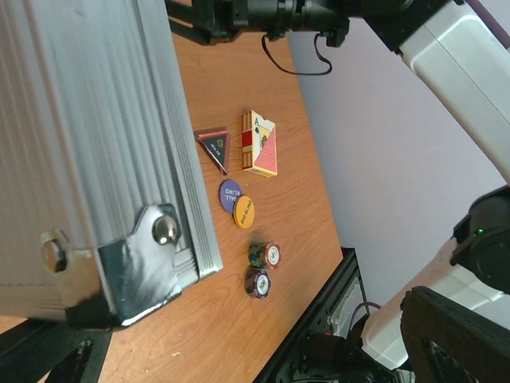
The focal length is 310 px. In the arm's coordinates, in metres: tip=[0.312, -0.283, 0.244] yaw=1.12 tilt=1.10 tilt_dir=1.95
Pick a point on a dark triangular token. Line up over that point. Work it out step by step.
Dark triangular token: pixel (215, 140)
Spot straight below the gripper: (10, 292)
Offset right in the picture ≈ 0.195 m
Offset up in the picture ≈ 0.196 m
Picture right, in the arm's axes = (cos(yaw), sin(yaw)) = (cos(1.12), sin(1.12)) = (0.436, 0.900)
Picture up, in the arm's axes = (-sin(yaw), cos(yaw)) = (-0.900, 0.436)
Move = offset right × picture right + offset up × picture up = 0.195 × (0.436, 0.900) + 0.196 × (-0.900, 0.436) = (-0.091, 0.261) m
Target = tip + move = (0.312, -0.283) + (-0.091, 0.261) = (0.221, -0.022) m
Length of the move = √((-0.091)² + 0.261²) = 0.276 m
Lined up before the move (within 0.02 m)? 0.276 ≥ 0.02, so no
